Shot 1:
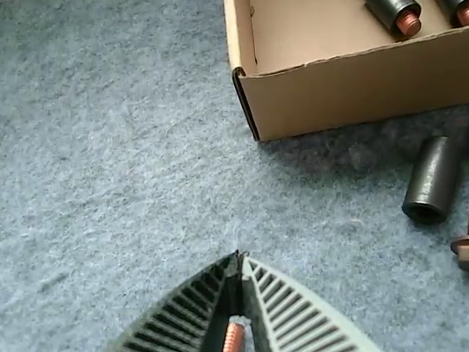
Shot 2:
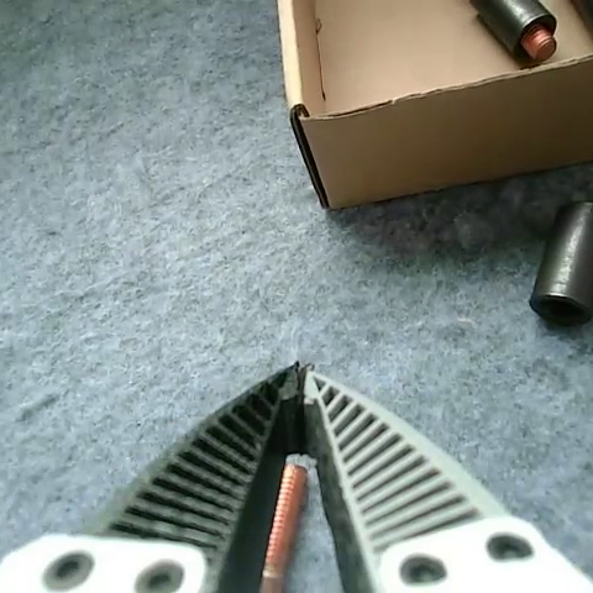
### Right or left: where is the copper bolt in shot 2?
Right.

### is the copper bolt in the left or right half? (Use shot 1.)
Right.

